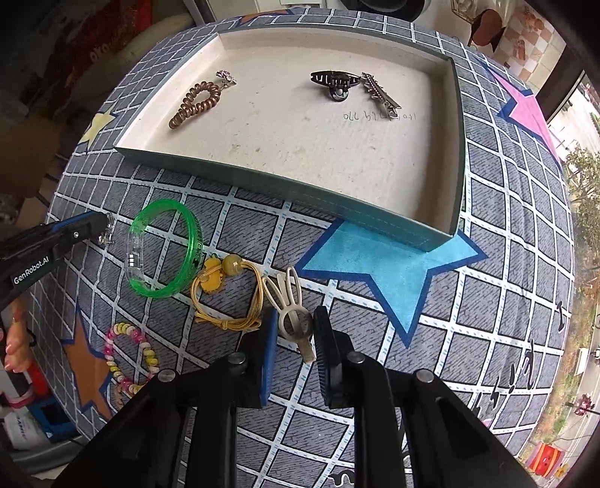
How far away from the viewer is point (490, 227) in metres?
0.119

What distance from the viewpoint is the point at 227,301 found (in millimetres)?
137

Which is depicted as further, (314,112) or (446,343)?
(314,112)

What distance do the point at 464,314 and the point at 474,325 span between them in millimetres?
12

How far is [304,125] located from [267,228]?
83 mm

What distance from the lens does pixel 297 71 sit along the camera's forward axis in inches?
6.58

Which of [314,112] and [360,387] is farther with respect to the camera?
[314,112]

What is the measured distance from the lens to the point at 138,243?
0.156 m

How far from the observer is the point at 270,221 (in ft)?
0.469

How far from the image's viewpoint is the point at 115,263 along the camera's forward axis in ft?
0.519

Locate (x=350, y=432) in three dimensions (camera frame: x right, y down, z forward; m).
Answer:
(0.035, 0.109, 0.109)

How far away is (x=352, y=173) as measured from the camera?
0.138 metres

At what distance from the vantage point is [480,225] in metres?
0.121

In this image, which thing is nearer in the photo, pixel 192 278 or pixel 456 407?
pixel 456 407

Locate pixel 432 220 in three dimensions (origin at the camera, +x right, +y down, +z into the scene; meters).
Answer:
(0.086, -0.022, 0.125)

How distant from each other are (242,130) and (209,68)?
0.141 meters

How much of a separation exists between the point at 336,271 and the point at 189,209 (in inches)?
4.40

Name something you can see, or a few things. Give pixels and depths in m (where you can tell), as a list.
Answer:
- green bangle [164,249]
- pink-and-yellow bead bracelet [129,356]
- tray [284,185]: 0.115 m
- brooch [105,233]: 0.167 m
- yellow hair tie [224,296]
- bronze coil hair tie [195,103]
